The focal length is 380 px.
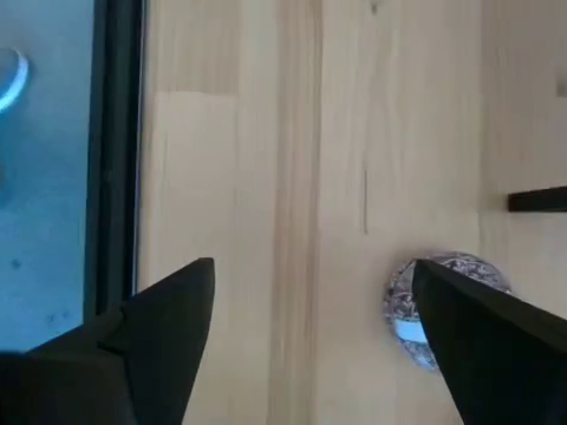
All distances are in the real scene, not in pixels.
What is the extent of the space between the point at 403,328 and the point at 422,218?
0.063 meters

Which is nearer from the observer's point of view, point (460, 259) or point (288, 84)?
point (460, 259)

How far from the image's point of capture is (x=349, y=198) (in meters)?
0.213

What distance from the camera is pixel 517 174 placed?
0.724 ft

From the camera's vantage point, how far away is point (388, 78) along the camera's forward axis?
0.707 ft

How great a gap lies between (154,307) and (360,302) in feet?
0.519

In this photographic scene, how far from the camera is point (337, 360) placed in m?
0.211

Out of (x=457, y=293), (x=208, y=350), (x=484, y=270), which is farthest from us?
(x=208, y=350)

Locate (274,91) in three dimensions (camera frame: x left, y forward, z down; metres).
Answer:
(0.005, 0.211, -0.067)

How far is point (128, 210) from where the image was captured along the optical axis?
0.203 m

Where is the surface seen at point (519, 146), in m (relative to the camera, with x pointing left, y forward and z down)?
(-0.137, 0.220, -0.038)

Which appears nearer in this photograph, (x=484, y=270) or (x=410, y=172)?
(x=484, y=270)

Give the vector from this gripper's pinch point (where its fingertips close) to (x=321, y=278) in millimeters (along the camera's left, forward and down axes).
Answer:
(-11, 102, 18)

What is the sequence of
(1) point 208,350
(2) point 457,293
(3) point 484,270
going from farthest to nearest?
1. (1) point 208,350
2. (3) point 484,270
3. (2) point 457,293

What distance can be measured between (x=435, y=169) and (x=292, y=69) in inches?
3.86

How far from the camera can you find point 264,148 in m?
0.210

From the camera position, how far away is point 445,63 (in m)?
0.218

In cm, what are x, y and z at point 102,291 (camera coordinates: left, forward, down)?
(9.5, 20.1, 4.1)

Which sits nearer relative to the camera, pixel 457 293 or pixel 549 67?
pixel 457 293

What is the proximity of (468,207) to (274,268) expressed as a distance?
0.379 feet

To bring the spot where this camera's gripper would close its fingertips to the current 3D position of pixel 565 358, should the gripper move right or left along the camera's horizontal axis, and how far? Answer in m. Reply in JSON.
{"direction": "right", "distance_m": 0.032}

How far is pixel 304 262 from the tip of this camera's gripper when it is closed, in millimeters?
102

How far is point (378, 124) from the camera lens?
0.215 m

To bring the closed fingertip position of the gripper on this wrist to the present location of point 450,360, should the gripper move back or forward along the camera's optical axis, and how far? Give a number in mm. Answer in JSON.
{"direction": "back", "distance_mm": 22}

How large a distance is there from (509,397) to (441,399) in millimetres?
170

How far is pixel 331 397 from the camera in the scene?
0.691ft

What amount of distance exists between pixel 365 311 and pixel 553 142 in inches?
5.82
